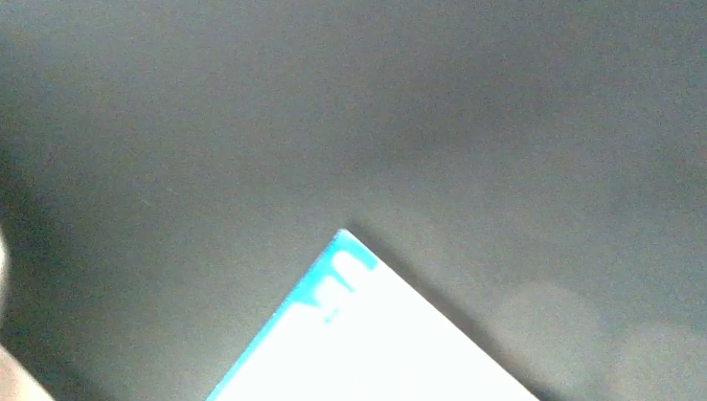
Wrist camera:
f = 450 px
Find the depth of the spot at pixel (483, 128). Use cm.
20.0 cm
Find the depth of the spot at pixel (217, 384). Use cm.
22.6 cm
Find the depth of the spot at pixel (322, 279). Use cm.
21.3 cm
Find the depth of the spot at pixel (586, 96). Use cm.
19.0 cm
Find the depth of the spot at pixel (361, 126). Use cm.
21.5 cm
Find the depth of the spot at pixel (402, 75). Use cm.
21.2 cm
